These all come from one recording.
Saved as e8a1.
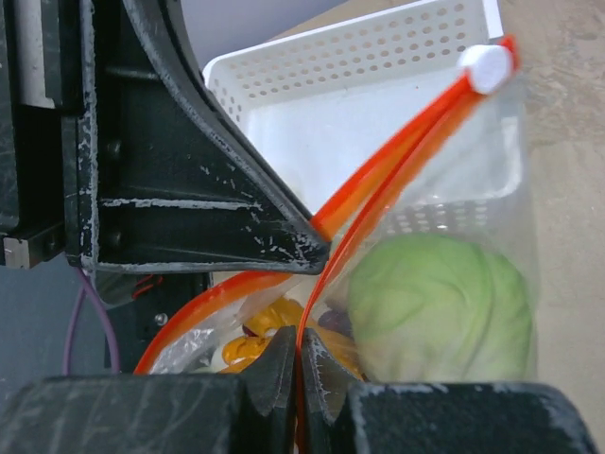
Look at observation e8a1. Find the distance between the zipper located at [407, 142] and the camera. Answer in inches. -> Approx. 5.8 in
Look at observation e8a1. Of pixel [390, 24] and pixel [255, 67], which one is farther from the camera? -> Pixel [255, 67]
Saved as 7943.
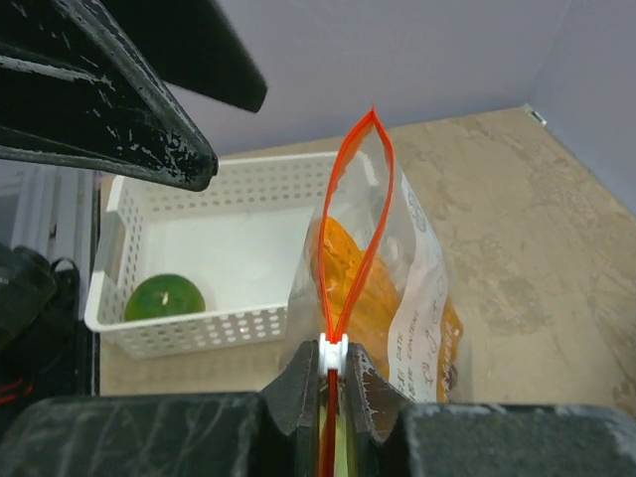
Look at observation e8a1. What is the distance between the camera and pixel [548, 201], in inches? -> Approx. 13.7 in
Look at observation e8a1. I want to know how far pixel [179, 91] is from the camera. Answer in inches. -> Approx. 4.8 in
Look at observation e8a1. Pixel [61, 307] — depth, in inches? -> Approx. 19.8 in
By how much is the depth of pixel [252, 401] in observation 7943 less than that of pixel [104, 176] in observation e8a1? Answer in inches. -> 3.4 in
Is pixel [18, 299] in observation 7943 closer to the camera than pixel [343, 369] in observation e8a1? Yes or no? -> No
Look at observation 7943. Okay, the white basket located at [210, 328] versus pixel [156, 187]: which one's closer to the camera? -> The white basket located at [210, 328]
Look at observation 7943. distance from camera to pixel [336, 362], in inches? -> Approx. 5.0 in
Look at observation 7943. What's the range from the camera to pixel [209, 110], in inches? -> Approx. 24.9 in
